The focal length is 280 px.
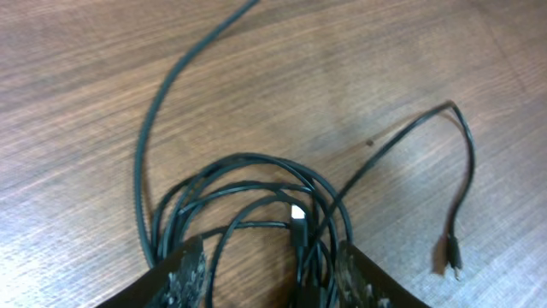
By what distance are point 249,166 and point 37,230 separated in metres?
0.119

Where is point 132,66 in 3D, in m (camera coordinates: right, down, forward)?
(-0.091, -0.057, 0.177)

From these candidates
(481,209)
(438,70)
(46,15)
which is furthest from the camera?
(438,70)

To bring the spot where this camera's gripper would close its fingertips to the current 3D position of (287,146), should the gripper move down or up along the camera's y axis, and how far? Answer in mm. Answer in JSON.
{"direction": "up", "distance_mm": 39}

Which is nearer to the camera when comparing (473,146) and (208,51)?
(208,51)

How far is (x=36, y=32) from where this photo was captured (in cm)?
16.8

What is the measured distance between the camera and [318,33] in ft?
0.722

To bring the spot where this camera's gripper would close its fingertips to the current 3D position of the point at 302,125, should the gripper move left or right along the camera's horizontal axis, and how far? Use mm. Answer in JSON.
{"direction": "right", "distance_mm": 21}

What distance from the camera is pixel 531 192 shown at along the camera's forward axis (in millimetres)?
234

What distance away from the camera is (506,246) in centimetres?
21.3

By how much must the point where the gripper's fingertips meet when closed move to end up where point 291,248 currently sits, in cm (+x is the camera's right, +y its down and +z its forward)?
(1.2, 2.5, 7.8)

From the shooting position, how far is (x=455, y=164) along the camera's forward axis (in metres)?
0.221

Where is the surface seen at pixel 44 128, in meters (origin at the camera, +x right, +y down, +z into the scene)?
(-0.131, -0.015, 0.156)

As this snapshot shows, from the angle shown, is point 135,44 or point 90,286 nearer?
point 90,286

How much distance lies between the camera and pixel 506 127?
246mm

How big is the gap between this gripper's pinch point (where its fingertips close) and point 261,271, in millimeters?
80

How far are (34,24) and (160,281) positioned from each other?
19.5cm

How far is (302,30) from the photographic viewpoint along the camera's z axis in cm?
21.7

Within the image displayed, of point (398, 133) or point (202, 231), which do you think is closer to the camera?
point (202, 231)

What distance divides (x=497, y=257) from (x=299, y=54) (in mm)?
217

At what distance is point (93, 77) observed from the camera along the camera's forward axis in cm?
17.0

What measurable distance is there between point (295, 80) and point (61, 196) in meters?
0.162

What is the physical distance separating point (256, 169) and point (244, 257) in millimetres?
54

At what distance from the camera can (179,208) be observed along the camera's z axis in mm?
160

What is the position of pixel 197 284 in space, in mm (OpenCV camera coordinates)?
(-24, 41, 87)

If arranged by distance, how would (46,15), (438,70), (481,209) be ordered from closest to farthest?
(46,15) → (481,209) → (438,70)

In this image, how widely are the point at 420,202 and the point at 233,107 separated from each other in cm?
15.3
